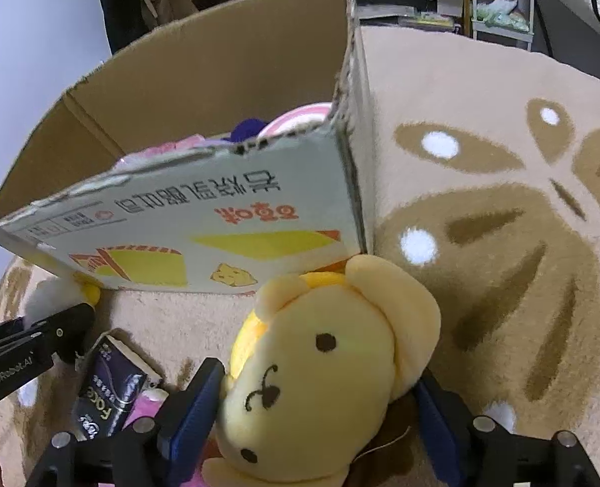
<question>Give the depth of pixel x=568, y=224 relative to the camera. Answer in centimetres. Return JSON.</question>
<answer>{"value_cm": 13.7}</answer>
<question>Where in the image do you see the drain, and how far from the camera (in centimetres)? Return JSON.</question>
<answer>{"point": null, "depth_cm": null}</answer>
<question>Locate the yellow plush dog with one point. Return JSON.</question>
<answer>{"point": [320, 376]}</answer>
